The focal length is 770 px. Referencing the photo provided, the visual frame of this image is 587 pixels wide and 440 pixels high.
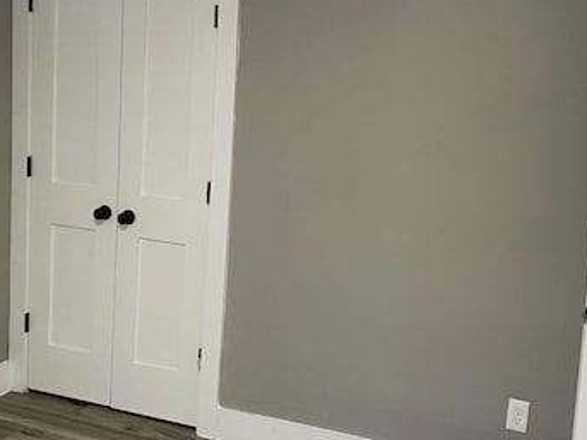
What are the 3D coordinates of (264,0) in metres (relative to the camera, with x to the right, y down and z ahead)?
(-0.12, -0.87, 3.04)

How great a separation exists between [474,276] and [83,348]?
1.87 meters

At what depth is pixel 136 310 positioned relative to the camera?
11.7ft

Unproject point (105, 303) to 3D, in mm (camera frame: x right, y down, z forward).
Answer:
(-836, 370, 3608)

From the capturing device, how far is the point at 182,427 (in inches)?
140

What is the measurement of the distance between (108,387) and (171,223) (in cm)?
85

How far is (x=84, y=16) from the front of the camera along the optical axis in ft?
11.1

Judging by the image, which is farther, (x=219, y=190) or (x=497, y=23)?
(x=219, y=190)

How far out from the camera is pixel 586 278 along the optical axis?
2.72 metres

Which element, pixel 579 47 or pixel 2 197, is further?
pixel 2 197

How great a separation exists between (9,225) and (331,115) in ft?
5.43

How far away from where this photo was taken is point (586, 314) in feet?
7.96

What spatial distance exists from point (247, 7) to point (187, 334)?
142cm

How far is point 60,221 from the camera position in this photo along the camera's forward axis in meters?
3.63

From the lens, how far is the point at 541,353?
283cm

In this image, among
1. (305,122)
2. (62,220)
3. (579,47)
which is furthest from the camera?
(62,220)

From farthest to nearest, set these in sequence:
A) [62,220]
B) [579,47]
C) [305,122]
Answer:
[62,220]
[305,122]
[579,47]

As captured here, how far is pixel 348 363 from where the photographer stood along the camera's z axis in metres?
3.16

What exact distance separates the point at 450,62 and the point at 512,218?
62 cm

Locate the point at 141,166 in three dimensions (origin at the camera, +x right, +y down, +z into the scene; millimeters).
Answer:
(-651, -233, 3408)

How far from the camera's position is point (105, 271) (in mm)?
3584

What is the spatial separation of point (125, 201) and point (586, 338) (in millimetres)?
2024

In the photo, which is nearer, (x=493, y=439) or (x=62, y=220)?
(x=493, y=439)
